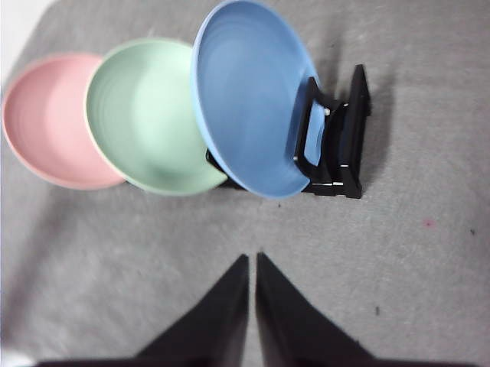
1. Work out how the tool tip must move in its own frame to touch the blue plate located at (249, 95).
About 2 millimetres to the left, 26 millimetres up and 269 millimetres forward.
